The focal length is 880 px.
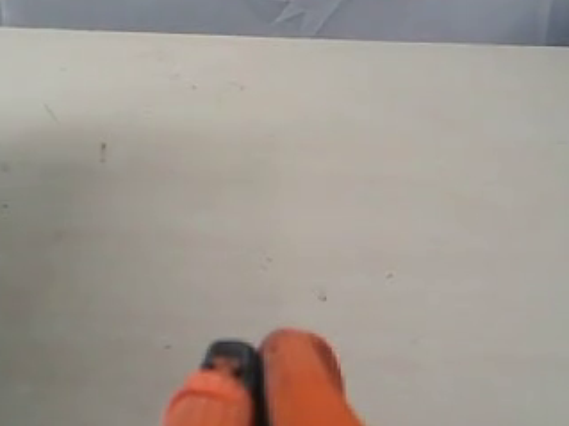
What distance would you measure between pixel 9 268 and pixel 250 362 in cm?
34.1

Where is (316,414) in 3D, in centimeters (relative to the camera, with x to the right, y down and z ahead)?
(0.3, 2.1, 9.4)

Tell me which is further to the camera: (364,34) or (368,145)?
(364,34)

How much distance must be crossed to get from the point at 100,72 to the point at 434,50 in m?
0.245

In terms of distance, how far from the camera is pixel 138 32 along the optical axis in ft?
2.148

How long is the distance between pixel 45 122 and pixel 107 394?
23.4 cm

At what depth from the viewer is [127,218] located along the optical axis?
459 millimetres

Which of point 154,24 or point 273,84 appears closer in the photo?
point 273,84

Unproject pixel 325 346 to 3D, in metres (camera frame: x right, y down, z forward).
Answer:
(0.018, 0.058, 0.383)

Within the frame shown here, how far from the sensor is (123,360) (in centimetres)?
37.5

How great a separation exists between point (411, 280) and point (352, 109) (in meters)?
0.174

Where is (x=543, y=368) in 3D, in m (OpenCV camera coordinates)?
(0.111, 0.066, 0.386)

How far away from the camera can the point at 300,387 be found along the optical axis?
10.0 centimetres

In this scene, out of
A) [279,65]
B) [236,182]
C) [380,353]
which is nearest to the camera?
[380,353]

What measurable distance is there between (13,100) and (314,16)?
26.8cm

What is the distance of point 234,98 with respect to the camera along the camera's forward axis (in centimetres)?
57.3

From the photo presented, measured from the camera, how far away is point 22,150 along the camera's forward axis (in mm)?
510

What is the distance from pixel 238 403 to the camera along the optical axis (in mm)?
95

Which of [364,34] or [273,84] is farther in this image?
[364,34]

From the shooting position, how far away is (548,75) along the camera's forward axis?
626 millimetres

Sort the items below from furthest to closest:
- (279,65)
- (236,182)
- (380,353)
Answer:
(279,65) → (236,182) → (380,353)

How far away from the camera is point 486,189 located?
0.498 m

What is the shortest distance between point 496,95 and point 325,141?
139 mm
